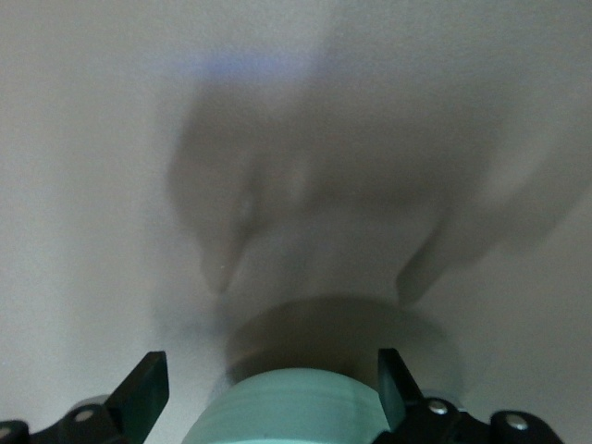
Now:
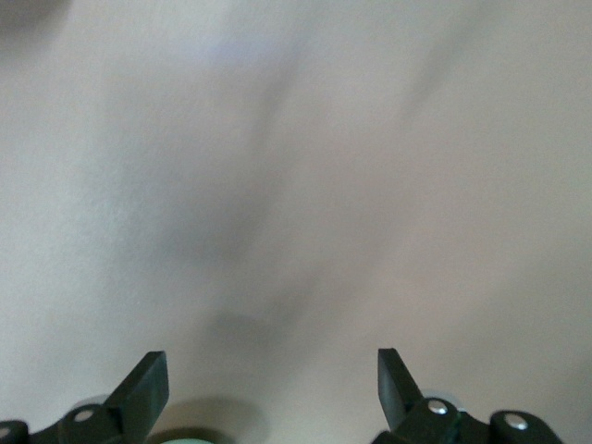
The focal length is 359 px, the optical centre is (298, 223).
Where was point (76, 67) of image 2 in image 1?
out of view
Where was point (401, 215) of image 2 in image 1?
out of view
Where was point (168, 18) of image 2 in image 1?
out of view
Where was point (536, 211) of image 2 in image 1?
out of view
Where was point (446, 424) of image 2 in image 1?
on the gripper
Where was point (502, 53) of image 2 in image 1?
out of view
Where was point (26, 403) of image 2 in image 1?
[41, 273]
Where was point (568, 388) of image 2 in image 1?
out of view
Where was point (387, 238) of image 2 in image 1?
out of view
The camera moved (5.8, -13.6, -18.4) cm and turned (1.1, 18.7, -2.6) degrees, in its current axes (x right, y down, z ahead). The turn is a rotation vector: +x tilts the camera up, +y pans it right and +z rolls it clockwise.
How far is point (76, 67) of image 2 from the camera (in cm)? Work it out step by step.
Same point in image 1: out of view, so can't triangulate
Depth: about 20.0 cm
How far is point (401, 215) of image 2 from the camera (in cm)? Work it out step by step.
Same point in image 1: out of view, so can't triangulate
Depth: about 28.8 cm
